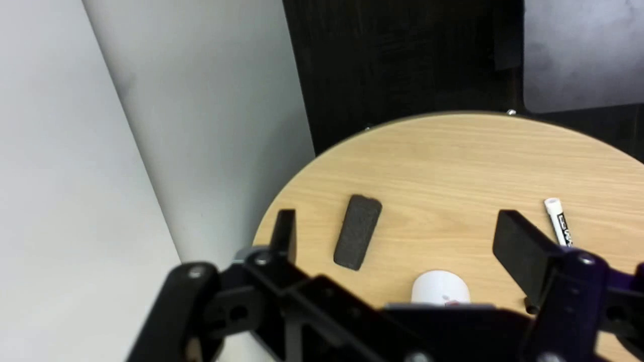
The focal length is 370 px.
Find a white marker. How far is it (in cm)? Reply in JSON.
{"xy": [557, 221], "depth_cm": 51.1}
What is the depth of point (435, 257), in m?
0.59
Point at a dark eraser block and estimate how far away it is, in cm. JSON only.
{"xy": [357, 232], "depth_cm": 57.9}
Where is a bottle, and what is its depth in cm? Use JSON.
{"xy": [440, 287], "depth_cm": 56.2}
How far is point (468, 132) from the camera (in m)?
0.51
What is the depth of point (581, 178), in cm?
49.5
